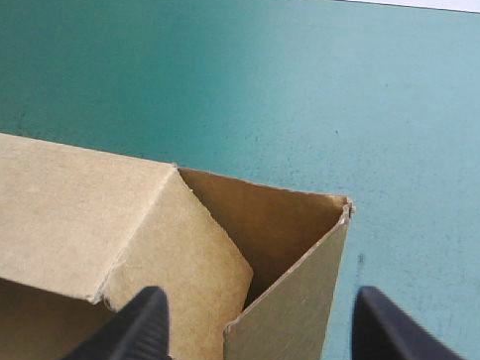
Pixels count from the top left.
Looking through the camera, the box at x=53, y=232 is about 23 cm away.
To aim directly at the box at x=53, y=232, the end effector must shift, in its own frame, down.
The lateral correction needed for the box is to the left.
